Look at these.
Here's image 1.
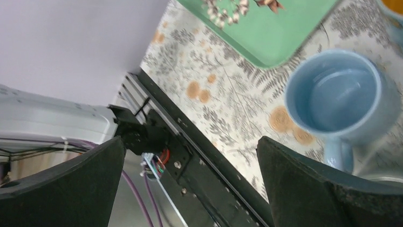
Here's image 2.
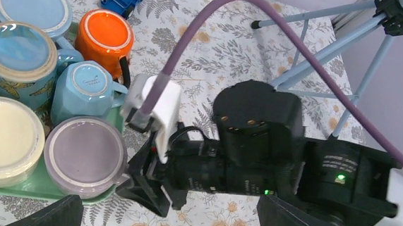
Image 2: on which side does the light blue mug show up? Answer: Left.
